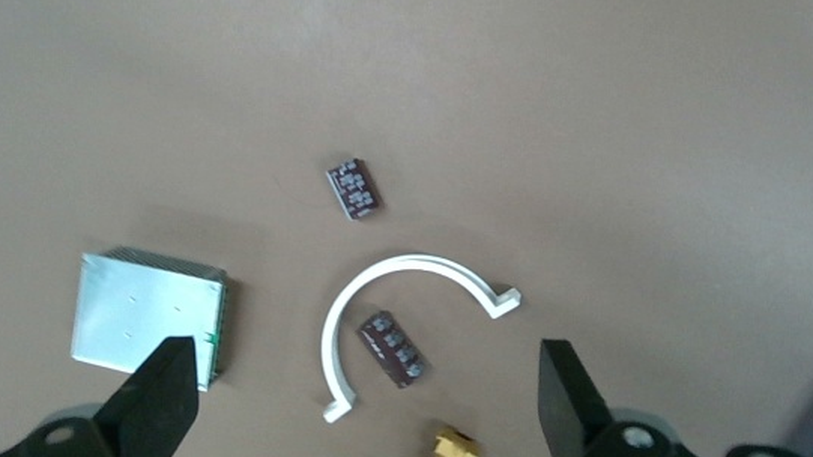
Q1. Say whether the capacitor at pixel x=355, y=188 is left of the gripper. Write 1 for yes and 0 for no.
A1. 1

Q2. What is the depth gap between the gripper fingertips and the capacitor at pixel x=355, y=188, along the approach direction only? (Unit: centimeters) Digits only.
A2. 32.4

